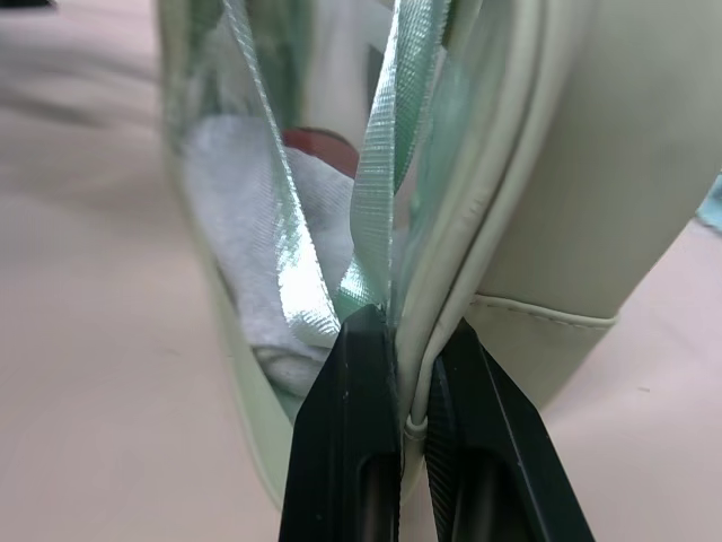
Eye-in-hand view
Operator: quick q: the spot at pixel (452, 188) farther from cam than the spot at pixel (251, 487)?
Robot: no
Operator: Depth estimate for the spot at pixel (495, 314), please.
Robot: roughly 9.6 cm
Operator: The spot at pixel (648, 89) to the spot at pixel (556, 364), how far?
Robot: roughly 6.7 cm
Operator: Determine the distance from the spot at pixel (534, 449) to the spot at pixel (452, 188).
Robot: roughly 3.8 cm
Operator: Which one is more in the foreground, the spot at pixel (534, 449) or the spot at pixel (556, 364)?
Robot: the spot at pixel (534, 449)
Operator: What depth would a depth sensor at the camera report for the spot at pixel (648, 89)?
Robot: roughly 7.4 cm
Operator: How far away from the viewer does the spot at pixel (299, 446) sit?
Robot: roughly 6.1 cm
